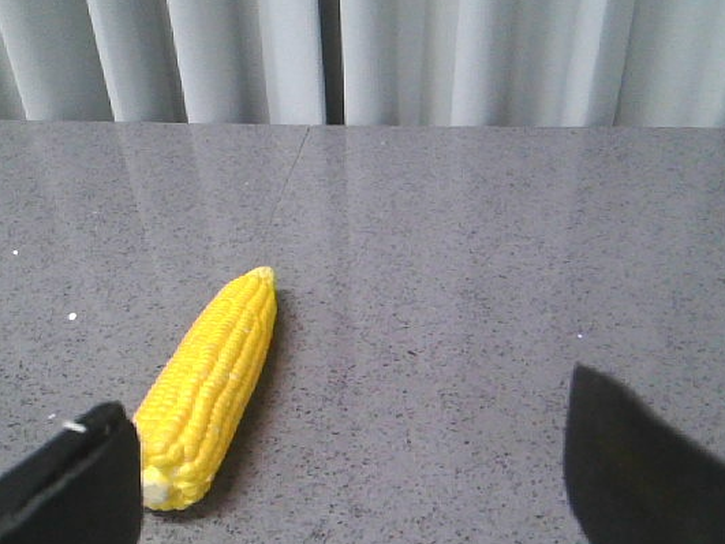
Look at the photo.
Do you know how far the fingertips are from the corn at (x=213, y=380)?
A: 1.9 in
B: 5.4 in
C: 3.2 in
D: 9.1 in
D: 9.1 in
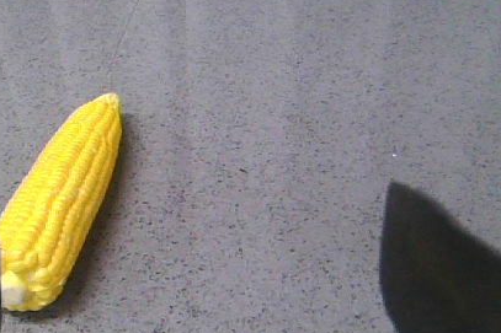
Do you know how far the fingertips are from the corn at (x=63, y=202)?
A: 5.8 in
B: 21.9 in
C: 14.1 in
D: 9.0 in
D: 9.0 in
